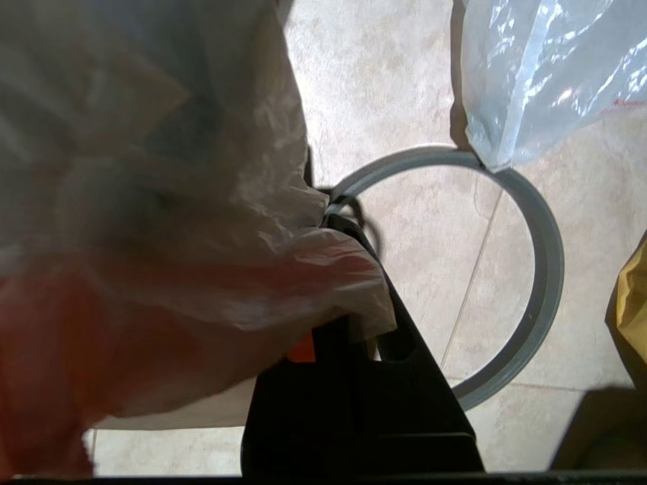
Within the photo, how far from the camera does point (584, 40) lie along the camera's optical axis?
0.28 m

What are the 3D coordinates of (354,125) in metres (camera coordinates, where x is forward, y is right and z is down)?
(0.336, 0.023, -0.089)

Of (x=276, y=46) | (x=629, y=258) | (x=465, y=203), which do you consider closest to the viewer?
(x=276, y=46)

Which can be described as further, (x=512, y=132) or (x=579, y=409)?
(x=579, y=409)

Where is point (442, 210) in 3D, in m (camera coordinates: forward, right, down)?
(0.377, 0.099, -0.027)

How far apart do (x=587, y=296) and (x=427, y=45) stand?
289 mm

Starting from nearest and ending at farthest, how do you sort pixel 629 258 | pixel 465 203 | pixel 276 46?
pixel 276 46 < pixel 465 203 < pixel 629 258

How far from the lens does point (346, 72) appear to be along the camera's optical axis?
0.32 meters

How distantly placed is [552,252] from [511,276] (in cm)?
4.0

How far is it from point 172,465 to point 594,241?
17.29 inches

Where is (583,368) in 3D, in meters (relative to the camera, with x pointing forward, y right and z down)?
(0.468, 0.268, 0.131)

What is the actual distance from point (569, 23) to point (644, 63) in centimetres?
5.5

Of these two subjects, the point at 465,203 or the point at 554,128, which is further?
the point at 465,203

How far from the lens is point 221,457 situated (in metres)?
0.39

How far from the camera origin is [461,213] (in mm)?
382

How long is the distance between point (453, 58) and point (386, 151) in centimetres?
8.5

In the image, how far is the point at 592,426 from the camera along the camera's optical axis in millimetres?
495

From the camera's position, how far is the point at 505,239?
0.40 meters

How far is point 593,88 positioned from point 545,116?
0.100 feet

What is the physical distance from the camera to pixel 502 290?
1.364 feet

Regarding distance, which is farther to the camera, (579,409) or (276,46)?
(579,409)

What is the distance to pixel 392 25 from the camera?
1.052ft

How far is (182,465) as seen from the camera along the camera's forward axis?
15.16 inches
